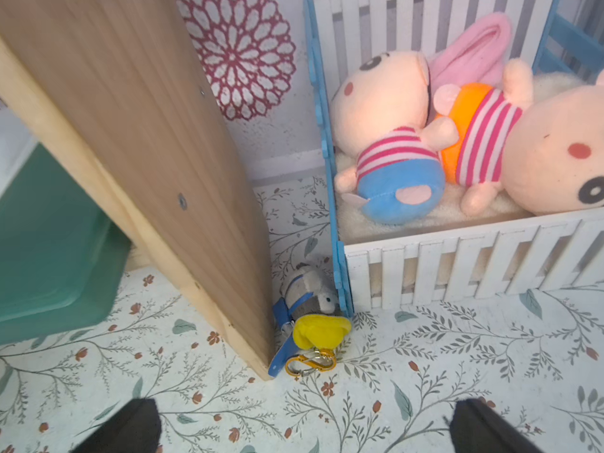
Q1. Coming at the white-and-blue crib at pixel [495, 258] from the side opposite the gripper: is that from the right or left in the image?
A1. Right.

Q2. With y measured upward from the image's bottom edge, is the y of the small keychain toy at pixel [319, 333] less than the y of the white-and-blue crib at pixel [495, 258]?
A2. Yes.

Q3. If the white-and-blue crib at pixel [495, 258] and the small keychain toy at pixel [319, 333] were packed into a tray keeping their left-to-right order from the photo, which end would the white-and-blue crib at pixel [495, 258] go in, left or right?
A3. Right.

